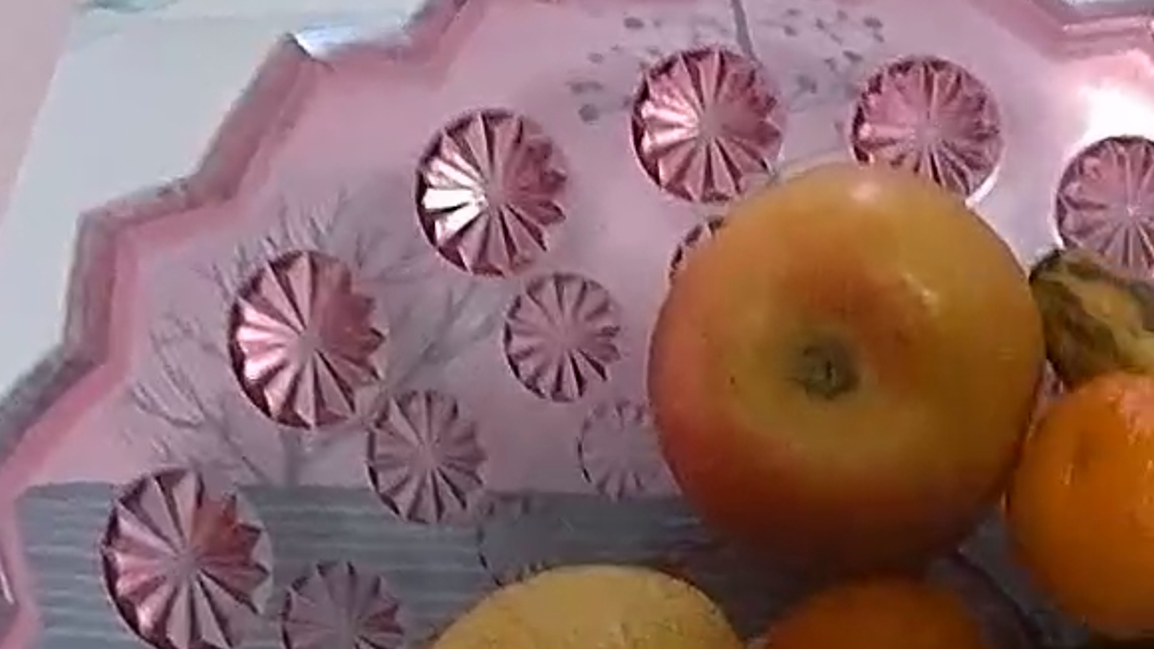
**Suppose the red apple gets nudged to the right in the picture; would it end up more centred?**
no

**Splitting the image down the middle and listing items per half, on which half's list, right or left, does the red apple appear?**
right

